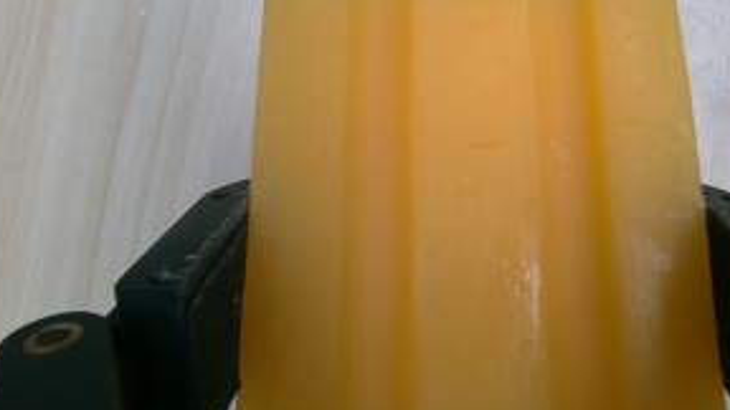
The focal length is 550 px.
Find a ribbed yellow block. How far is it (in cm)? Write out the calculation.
Location: (480, 335)
Edges: (252, 215), (700, 215)
Size in the image = 700 - 252 = 448 px
True size: about 6.5 cm
Distance = focal length * true size / size in the image = 550 * 6.5 / 448 = 8.0 cm
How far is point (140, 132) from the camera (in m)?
0.20
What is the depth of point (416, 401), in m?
0.07
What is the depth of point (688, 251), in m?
0.08
